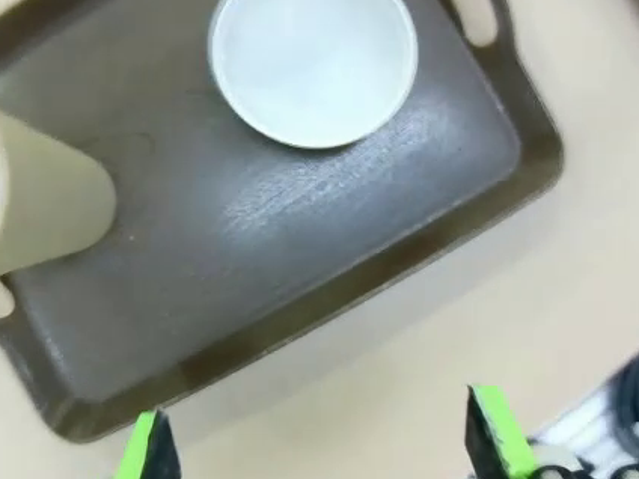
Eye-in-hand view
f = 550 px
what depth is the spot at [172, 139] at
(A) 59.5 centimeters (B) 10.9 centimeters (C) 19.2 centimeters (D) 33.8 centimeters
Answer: (D) 33.8 centimeters
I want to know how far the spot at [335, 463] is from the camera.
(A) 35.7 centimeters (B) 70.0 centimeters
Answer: (A) 35.7 centimeters
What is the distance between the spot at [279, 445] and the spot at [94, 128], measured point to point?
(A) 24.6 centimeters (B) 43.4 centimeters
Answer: (A) 24.6 centimeters
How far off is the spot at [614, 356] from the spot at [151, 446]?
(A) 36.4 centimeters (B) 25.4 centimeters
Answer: (A) 36.4 centimeters
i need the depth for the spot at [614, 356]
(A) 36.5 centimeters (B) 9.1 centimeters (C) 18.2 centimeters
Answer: (A) 36.5 centimeters
